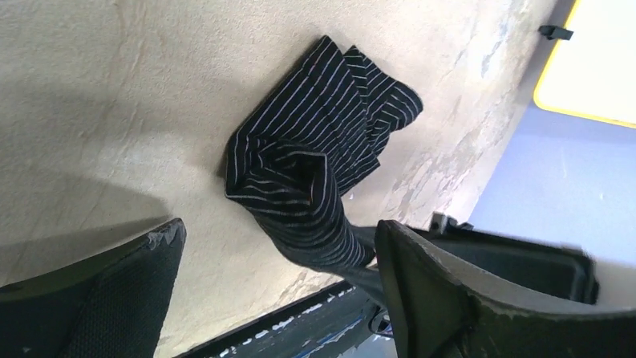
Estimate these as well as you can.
(1) Are the gripper fingertips closer than 2 centimetres to the pinstriped underwear at (313, 165)? Answer yes or no.
Solution: No
